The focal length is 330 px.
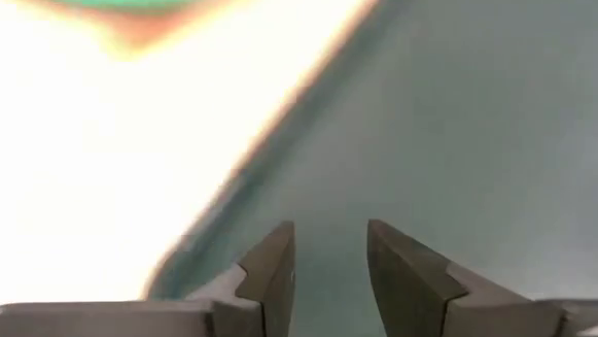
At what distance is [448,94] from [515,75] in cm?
5.5

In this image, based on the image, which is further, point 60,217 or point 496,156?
point 496,156

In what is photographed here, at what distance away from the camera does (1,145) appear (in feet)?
0.611

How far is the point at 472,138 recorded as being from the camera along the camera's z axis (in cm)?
21.7

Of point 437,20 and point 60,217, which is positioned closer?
point 60,217

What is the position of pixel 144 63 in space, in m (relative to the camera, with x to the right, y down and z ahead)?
(-0.095, -0.064, 0.205)

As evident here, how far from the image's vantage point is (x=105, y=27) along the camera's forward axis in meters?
0.207

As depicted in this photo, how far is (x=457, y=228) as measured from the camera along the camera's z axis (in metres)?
0.203

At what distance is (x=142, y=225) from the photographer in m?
0.186

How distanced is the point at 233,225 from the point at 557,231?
20.4cm

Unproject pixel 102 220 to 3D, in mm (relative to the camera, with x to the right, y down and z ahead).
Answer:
(-110, 29, 184)

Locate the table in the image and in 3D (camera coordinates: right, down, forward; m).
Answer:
(92, 142), at (-0.119, -0.015, 0.191)

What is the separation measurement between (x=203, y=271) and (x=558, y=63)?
0.278m

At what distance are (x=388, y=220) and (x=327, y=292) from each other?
0.055 m

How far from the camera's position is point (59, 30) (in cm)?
20.4

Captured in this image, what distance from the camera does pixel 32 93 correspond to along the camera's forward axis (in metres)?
0.194

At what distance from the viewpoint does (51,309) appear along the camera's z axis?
35mm
